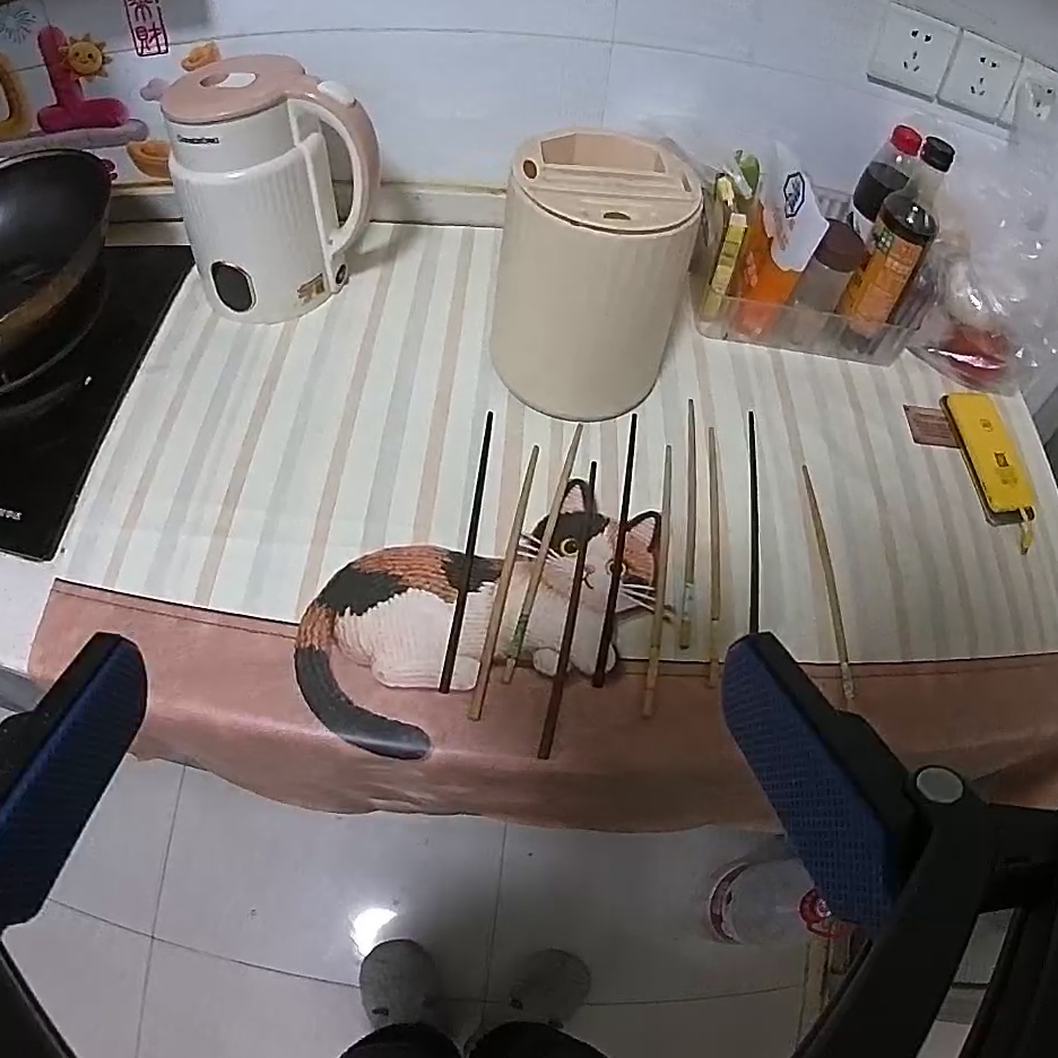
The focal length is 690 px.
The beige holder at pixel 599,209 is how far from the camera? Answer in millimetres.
roughly 440 millimetres
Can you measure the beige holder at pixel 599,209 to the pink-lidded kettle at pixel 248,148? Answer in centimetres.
roughly 28.5 centimetres
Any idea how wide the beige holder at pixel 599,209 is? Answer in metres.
roughly 0.138 metres
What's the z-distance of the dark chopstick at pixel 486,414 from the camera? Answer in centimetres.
roughly 58.7 centimetres
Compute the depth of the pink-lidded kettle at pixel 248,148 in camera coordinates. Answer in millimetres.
roughly 514 millimetres
